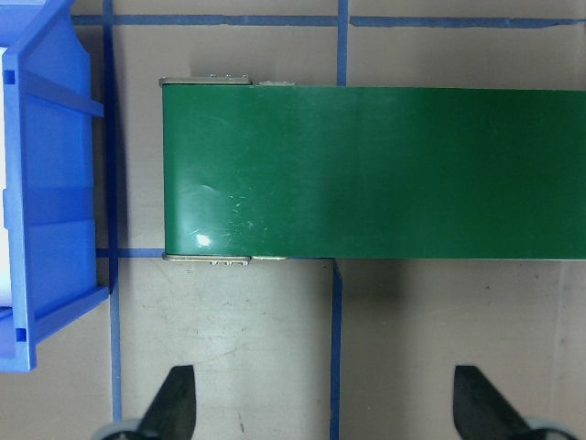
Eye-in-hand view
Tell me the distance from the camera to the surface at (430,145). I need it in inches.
14.7 inches
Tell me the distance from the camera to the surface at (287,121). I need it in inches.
14.7 inches
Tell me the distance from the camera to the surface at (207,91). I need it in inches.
14.5 inches
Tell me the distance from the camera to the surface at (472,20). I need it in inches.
16.9 inches
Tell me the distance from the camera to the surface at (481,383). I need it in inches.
5.1 inches
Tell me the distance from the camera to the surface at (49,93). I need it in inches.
13.5 inches
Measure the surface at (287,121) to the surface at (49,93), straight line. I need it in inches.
7.7 inches
